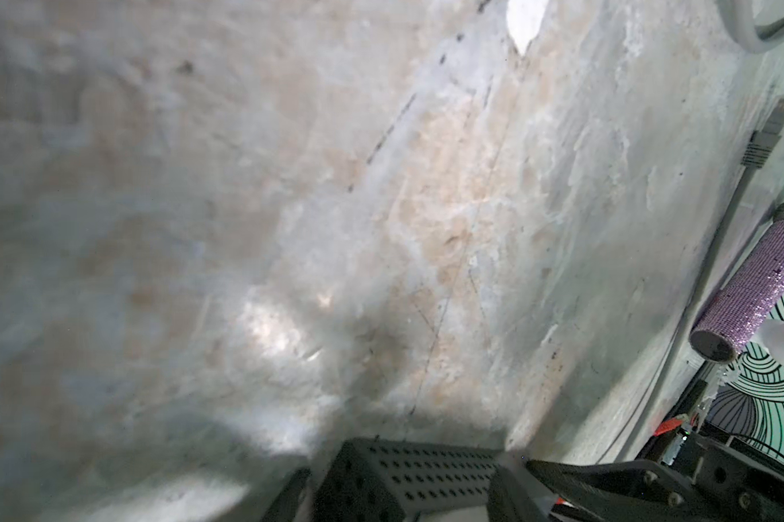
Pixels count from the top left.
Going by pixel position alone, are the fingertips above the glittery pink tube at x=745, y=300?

no

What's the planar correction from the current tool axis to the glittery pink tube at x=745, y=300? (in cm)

right by 32.0cm, down by 9.8cm

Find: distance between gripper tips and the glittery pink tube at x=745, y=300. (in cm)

40.9cm

